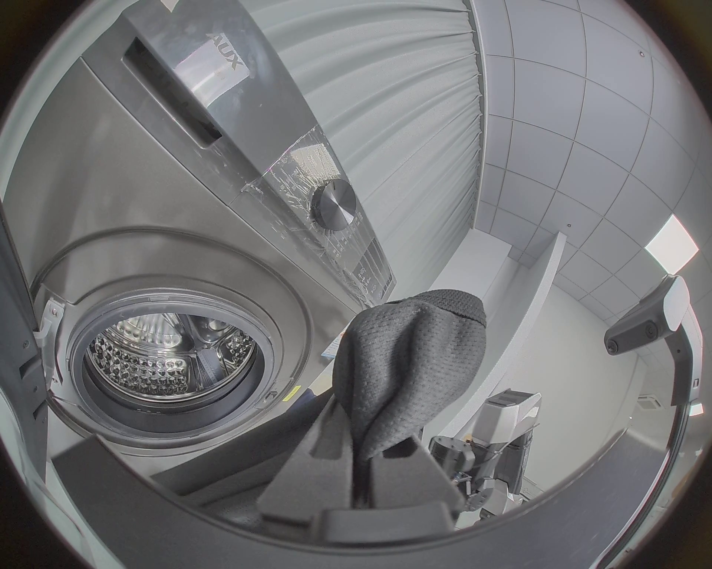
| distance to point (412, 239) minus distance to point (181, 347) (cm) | 106.3 |
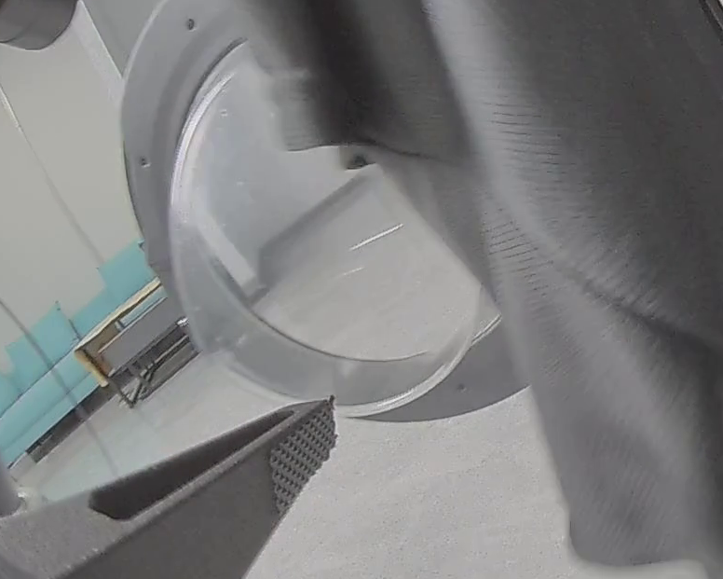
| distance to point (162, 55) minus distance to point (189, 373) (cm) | -223.9 |
